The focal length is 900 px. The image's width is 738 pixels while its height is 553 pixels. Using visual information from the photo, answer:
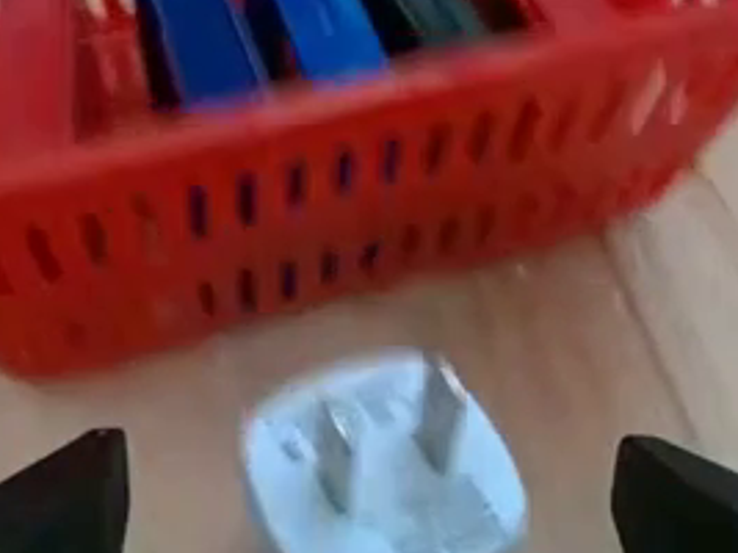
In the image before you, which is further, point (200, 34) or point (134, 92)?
point (134, 92)

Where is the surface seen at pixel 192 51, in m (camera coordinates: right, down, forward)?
(-0.030, -0.038, 0.150)

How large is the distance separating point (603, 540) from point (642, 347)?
3.8cm

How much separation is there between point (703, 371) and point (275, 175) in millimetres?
87

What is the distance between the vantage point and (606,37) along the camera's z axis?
12.0cm

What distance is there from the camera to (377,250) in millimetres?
150

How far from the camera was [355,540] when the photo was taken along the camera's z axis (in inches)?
3.90

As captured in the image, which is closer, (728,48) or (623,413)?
(728,48)

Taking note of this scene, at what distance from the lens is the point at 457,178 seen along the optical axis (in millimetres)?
138

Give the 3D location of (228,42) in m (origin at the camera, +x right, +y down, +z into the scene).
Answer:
(-0.024, -0.039, 0.151)

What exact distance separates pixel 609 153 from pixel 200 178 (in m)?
0.071

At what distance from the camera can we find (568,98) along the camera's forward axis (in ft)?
0.423

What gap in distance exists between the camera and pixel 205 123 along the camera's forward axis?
0.106 meters

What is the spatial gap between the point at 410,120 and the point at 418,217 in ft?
0.094

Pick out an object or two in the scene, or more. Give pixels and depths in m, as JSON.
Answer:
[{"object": "pale blue round plug adapter", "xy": [377, 504], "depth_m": 0.102}]

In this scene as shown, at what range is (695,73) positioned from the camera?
13.6cm

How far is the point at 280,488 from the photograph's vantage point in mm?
102

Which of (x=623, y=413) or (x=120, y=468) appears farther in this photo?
(x=623, y=413)
